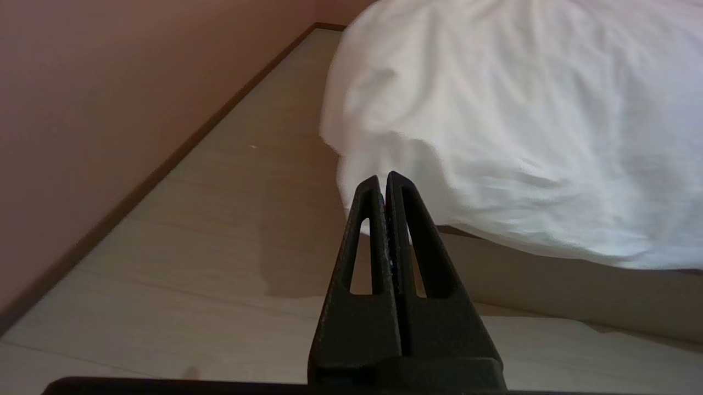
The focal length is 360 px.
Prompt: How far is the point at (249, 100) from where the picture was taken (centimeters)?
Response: Approximately 170 cm.

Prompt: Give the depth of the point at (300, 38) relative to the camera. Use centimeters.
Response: Estimated at 238 cm.

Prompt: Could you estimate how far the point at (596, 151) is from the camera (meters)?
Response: Around 0.50 m.

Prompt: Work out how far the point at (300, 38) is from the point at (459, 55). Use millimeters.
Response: Roughly 2132 mm in a straight line.

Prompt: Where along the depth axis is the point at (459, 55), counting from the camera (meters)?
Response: Depth: 0.50 m.

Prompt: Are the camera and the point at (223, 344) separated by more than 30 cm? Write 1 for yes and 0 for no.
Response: 1

